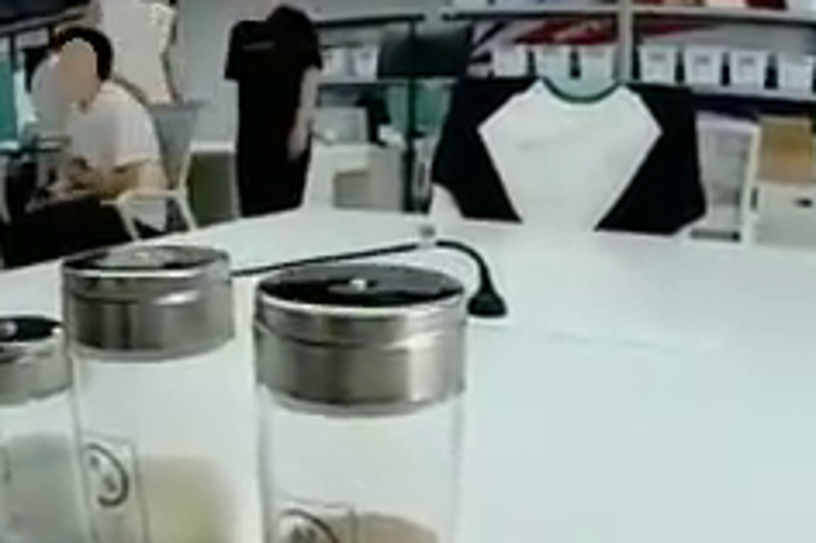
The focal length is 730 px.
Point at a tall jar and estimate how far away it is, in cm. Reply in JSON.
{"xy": [357, 344], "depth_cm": 16.0}
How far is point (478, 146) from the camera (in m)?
1.261
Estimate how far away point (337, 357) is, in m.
0.161
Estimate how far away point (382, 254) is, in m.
0.887
